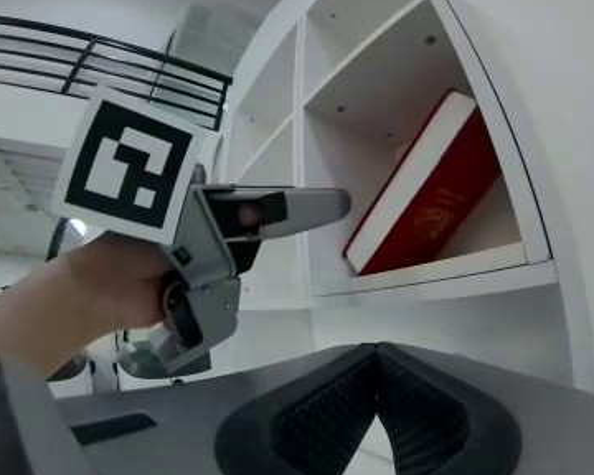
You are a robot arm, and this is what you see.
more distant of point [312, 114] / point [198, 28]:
point [198, 28]
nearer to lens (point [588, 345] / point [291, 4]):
point [588, 345]
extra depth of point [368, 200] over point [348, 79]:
3.8 inches
